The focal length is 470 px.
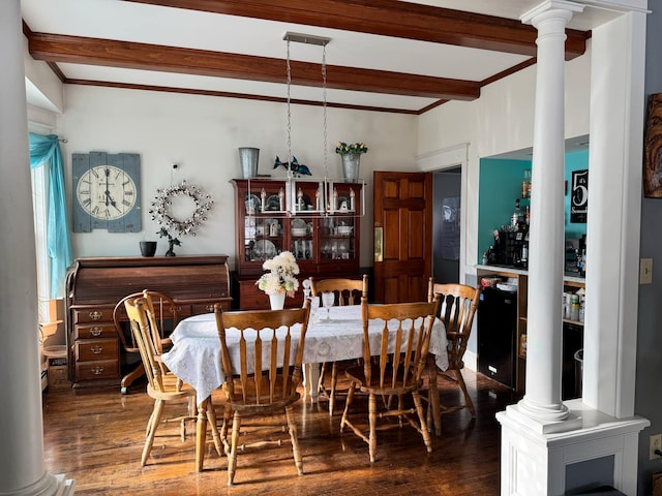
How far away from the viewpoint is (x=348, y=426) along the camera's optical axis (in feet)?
10.7

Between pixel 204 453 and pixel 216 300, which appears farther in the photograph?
pixel 216 300

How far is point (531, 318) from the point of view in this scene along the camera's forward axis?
6.79 ft

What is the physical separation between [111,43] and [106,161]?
136 cm

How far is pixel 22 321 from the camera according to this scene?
1.45 metres

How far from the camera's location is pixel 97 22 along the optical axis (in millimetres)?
3150

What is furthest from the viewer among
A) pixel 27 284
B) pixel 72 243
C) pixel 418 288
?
pixel 418 288

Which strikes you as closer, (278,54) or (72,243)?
(278,54)

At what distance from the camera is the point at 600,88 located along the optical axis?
2166 millimetres

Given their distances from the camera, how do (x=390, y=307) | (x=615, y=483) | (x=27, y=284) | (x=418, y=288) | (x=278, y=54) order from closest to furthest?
(x=27, y=284)
(x=615, y=483)
(x=390, y=307)
(x=278, y=54)
(x=418, y=288)

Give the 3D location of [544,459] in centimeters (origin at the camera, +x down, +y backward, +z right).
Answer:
(88, -196, 89)

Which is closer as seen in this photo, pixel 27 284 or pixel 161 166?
pixel 27 284

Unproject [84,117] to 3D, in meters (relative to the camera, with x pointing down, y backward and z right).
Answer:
(-1.24, -4.46, -2.34)

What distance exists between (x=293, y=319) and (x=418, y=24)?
1976mm

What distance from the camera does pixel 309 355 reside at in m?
2.90

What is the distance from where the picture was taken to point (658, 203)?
2.18 metres

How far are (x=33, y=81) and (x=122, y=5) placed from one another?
1.12 metres

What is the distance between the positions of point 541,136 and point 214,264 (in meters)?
3.27

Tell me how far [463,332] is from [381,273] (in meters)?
1.85

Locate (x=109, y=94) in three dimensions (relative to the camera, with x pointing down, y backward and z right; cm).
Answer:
(-147, -452, -213)

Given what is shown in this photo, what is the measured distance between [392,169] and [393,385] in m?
3.19

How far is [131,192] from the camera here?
462cm

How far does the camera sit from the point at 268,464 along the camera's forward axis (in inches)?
109
